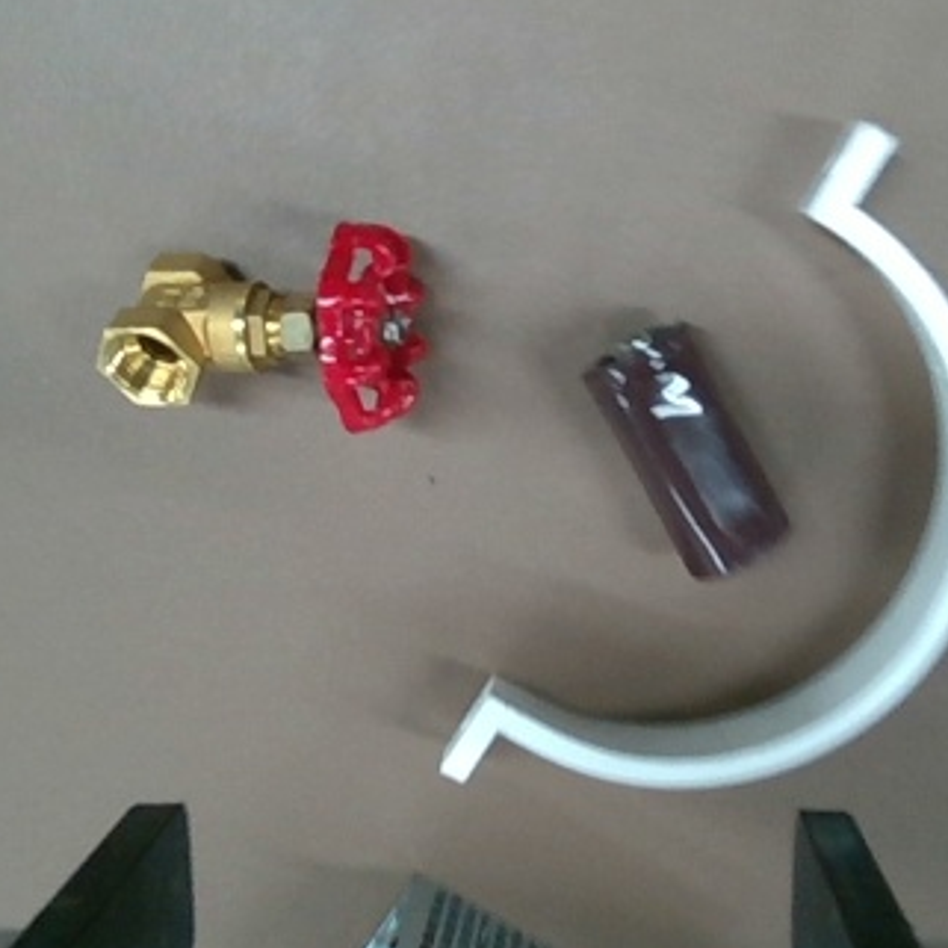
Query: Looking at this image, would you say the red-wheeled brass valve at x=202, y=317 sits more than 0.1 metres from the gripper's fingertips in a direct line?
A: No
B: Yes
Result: B
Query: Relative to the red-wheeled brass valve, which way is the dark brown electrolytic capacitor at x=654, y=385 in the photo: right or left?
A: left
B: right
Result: B
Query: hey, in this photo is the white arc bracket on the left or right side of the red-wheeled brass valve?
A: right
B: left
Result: A
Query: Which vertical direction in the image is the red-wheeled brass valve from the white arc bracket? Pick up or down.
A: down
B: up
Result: B
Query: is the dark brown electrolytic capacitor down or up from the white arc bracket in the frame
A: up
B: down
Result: A
